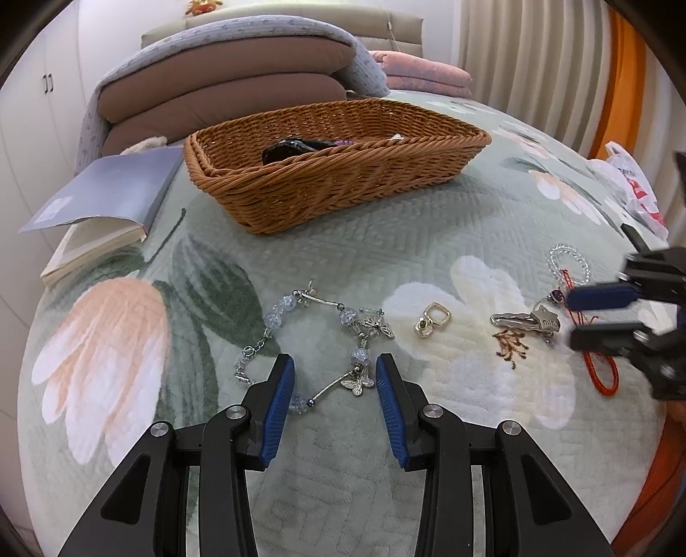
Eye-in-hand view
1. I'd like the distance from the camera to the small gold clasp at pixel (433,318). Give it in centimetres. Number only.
14.4
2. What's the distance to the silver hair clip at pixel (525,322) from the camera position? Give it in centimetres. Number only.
13.5
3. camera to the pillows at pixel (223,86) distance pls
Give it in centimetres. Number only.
40.5
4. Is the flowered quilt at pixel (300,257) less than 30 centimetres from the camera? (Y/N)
Y.
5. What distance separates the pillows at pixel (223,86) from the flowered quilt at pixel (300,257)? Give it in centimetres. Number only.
53.7
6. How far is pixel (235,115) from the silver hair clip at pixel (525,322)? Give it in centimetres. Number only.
63.0
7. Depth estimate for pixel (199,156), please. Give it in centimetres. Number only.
15.3
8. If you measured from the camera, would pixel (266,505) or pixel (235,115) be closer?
pixel (266,505)
